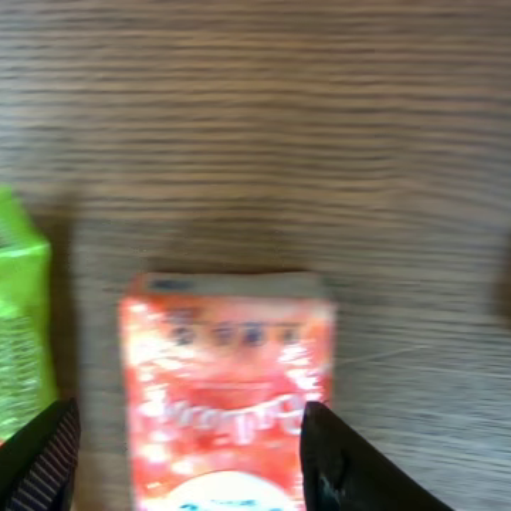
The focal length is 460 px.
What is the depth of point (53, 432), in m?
0.078
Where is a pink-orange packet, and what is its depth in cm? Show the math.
Position in the image: (226, 334)
Edge pixels: (127, 391), (328, 391)
Size in pixels = 328 - 127 = 201 px
Actual size: about 5.1 cm
Distance = focal length * actual size / size in pixels = 460 * 5.1 / 201 = 11.7 cm
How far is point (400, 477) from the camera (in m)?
0.063
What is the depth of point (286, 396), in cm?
11.3
